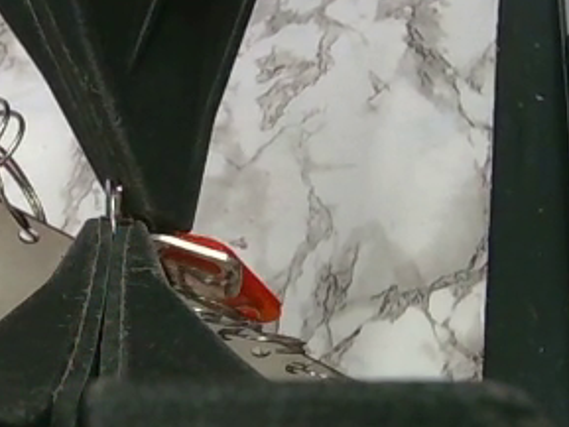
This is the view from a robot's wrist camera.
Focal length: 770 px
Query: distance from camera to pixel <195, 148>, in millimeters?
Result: Roughly 173 millimeters.
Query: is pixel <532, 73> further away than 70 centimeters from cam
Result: no
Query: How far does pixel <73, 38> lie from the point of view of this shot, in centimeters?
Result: It's roughly 15.5 centimeters from the lens.
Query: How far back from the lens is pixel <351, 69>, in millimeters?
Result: Estimated at 450 millimeters.
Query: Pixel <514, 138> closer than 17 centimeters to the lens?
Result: no
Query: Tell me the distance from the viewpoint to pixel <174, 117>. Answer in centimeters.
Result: Depth: 17.0 centimeters.
